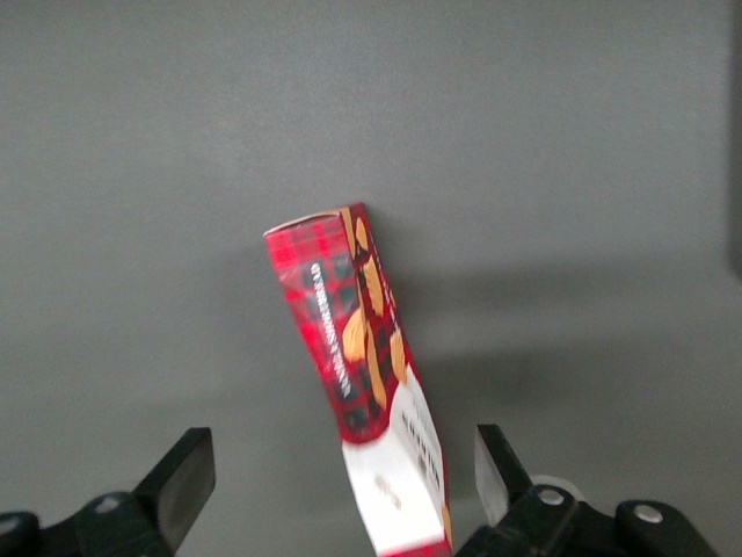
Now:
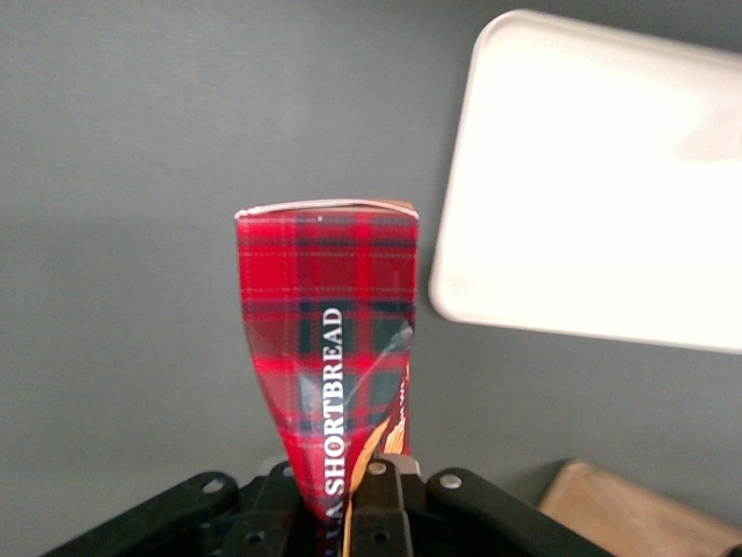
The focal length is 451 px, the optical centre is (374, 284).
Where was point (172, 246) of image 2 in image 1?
[423, 279]
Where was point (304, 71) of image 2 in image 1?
[538, 27]
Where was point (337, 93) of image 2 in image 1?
[584, 39]
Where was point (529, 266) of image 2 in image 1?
out of view
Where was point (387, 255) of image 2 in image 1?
moved
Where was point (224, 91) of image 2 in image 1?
[449, 82]
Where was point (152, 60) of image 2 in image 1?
[365, 75]
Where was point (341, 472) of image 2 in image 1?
moved
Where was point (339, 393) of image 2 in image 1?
moved
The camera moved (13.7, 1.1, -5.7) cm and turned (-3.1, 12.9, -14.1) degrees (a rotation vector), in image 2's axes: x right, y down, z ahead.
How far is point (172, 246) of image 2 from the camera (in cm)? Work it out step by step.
Match in image 1: (423, 279)
Lens distortion: small
With the camera's turn undone = (423, 279) rotated by (3.1, -12.9, 14.1) degrees = (325, 254)
Parallax in x = 325 - 172 = 153 px
Pixels from centre = 325 - 374 = -49 px
Depth = (focal length · move right - pixels from centre · move ahead) / parallax = (451 · 13.7 - (-49) · (-5.7)) / 153 = (6178.7 - 279.3) / 153 = 5899.4 / 153 = 38.6 cm
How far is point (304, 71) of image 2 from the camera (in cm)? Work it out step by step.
Match in image 1: (538, 27)
Lens distortion: small
With the camera's turn undone = (538, 27) rotated by (3.1, -12.9, 14.1) degrees = (491, 47)
Parallax in x = 491 - 304 = 187 px
Pixels from centre = 491 - 374 = 117 px
Depth = (focal length · move right - pixels from centre · move ahead) / parallax = (451 · 13.7 - 117 · (-5.7)) / 187 = (6178.7 - (-666.9)) / 187 = 6845.6 / 187 = 36.6 cm
